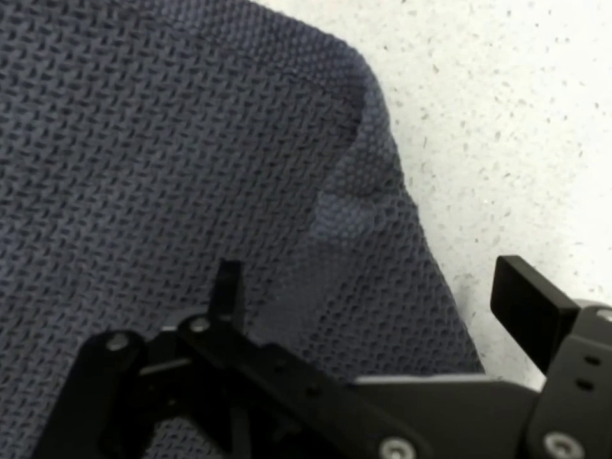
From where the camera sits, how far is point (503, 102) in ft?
0.611

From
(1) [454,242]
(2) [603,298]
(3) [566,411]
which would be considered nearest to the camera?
(3) [566,411]

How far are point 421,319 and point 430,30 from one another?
106mm

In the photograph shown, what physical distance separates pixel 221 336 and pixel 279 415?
27mm

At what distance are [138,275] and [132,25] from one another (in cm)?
8.1

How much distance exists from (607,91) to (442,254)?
0.096 meters

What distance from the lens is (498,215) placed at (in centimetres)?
19.5

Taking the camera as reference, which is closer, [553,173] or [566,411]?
[566,411]

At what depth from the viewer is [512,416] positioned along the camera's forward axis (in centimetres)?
8.5

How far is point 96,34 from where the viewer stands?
14.0 centimetres

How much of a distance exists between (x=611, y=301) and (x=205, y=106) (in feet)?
0.653

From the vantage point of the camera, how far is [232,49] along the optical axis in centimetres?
15.3

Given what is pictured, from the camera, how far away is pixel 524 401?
0.291ft

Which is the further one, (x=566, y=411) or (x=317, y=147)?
(x=317, y=147)

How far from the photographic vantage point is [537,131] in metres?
0.193

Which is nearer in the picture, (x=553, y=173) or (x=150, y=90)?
(x=150, y=90)

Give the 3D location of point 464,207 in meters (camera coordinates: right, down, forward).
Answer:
(0.063, -0.009, 0.190)

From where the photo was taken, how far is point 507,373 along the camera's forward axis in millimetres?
214

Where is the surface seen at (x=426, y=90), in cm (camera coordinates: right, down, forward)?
(4.5, -5.2, 17.6)

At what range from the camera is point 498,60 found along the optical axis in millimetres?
182

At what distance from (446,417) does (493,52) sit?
147mm

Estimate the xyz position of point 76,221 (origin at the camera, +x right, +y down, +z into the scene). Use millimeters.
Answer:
(-76, -3, 150)

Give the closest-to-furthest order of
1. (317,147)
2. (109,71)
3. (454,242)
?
1. (109,71)
2. (317,147)
3. (454,242)
